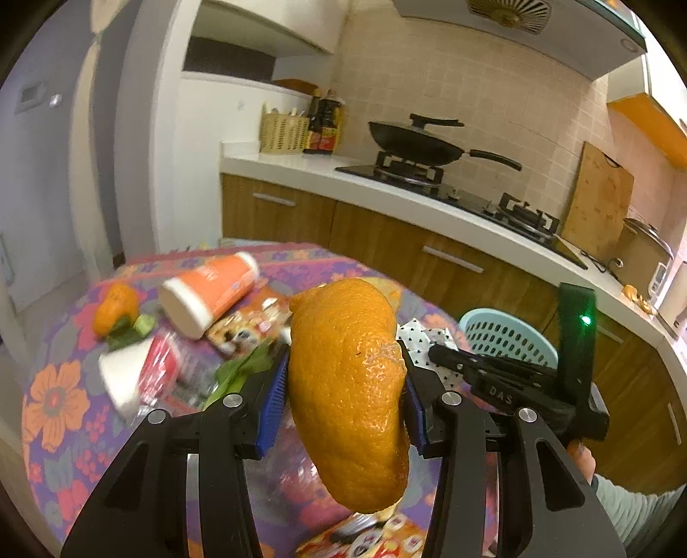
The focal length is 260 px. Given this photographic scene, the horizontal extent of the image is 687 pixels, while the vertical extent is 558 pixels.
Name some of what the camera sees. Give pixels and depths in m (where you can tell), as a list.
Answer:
- small tangerine (116, 309): 0.212 m
- wok (417, 142): 0.637 m
- flowered table (56, 404)

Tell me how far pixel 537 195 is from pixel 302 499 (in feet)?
3.893

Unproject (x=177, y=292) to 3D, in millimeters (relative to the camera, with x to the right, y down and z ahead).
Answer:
(-168, 8, 232)

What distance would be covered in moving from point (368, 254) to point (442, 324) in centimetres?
31.8

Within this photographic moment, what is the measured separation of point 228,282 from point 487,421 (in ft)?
0.918

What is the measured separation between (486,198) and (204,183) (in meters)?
1.031

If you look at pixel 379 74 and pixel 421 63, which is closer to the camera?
pixel 421 63

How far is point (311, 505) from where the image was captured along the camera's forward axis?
0.146 m

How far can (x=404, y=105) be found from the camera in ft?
2.945

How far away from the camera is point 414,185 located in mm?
661

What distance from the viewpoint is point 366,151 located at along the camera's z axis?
1.054 metres

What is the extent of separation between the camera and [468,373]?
18.0 centimetres

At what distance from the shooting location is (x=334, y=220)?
629mm

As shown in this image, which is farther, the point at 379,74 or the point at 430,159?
the point at 379,74

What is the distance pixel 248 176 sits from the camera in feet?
2.180

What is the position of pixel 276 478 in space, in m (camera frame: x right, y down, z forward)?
(-0.052, 0.151, 0.160)

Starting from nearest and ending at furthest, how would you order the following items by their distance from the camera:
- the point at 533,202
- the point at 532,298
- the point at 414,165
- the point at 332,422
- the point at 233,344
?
the point at 332,422, the point at 233,344, the point at 532,298, the point at 414,165, the point at 533,202

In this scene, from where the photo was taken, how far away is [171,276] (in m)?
0.340
